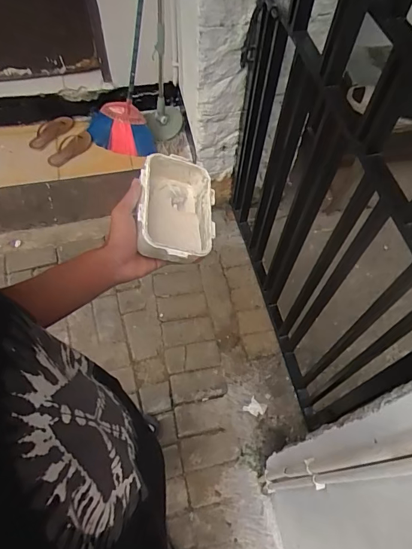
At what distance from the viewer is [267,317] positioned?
166.7 centimetres

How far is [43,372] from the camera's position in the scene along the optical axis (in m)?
0.286

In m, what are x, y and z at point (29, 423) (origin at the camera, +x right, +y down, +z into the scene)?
(-0.113, 0.096, 0.258)

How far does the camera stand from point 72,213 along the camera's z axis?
181.2 centimetres

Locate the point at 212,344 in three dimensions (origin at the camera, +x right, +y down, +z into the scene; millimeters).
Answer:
(25, 285, 1631)

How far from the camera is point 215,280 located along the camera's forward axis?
176.2 centimetres

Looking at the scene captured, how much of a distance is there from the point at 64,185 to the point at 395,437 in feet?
5.147

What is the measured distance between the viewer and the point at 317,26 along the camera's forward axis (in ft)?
4.064

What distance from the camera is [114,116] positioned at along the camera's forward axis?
5.552 ft

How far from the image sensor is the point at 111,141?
1742 mm

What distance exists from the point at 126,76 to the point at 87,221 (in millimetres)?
643

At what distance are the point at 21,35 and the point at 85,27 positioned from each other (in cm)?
27.4

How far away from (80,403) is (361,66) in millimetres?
1818

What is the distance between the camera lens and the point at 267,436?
4.745 ft

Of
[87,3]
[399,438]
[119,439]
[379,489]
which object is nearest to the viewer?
[119,439]

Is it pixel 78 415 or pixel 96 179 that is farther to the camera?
pixel 96 179

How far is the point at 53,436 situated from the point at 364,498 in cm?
53.4

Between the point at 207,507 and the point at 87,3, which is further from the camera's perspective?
the point at 87,3

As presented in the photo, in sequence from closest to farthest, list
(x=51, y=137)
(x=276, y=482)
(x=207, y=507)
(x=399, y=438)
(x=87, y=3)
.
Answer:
1. (x=399, y=438)
2. (x=276, y=482)
3. (x=207, y=507)
4. (x=87, y=3)
5. (x=51, y=137)

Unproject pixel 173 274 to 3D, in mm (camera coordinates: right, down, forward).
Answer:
(-139, -1, 1752)

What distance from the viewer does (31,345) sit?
288 mm

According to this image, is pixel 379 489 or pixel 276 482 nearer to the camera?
pixel 379 489

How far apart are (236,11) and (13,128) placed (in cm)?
110.2
